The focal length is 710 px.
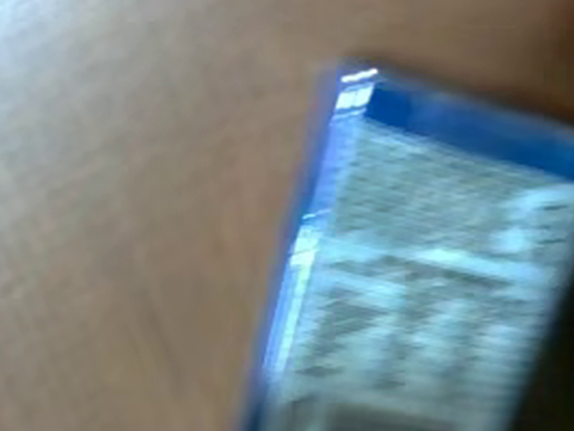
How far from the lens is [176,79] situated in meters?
0.106

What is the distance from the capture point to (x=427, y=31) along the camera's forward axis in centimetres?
10.3

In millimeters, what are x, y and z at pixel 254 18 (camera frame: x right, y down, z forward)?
(-4, -27, 103)

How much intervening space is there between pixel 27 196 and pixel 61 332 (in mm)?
22

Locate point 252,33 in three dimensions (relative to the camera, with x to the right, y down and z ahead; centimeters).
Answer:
(-0.4, -2.5, 10.3)

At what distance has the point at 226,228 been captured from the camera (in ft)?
0.367

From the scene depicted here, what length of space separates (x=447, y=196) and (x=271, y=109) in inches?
1.27

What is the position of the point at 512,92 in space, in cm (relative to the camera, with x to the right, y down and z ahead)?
(3.4, -1.9, 10.5)

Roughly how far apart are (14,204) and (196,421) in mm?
45

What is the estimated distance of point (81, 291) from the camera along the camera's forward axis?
115 mm

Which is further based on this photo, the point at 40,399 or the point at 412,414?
the point at 40,399

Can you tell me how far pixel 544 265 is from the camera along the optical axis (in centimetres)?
9.0

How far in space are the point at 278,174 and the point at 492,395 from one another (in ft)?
0.150

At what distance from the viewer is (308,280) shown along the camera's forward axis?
0.091 m

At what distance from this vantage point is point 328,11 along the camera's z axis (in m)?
0.102

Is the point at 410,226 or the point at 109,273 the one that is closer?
the point at 410,226

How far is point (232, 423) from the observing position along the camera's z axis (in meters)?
0.123

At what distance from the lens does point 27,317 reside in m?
0.117

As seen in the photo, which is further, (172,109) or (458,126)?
(172,109)

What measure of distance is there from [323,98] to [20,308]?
0.057 m

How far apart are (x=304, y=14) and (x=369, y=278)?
39 millimetres
